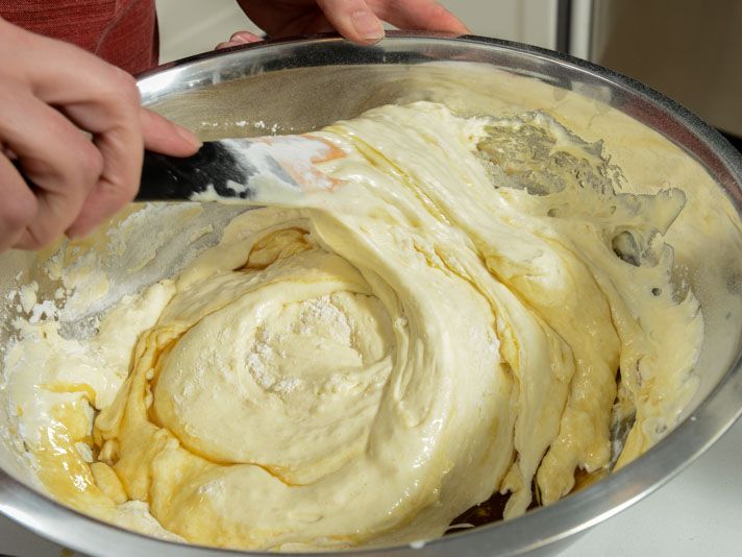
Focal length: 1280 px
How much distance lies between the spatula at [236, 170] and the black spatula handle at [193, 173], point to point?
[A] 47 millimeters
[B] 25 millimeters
[B]
